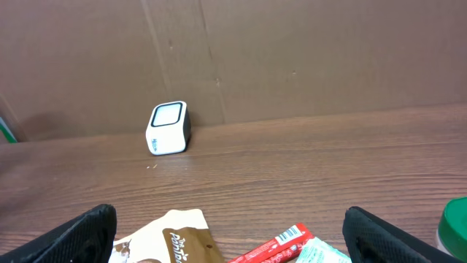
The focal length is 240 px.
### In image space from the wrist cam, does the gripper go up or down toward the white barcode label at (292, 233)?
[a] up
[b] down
[b] down

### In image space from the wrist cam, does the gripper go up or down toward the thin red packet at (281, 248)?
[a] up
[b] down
[b] down

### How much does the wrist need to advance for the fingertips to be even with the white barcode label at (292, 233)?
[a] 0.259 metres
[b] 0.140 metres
[b] 0.140 metres

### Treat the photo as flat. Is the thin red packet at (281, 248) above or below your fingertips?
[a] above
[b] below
[b] below

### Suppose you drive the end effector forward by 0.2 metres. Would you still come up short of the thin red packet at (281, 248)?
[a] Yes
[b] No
[b] No

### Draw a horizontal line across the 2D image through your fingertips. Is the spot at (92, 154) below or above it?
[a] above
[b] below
[a] above

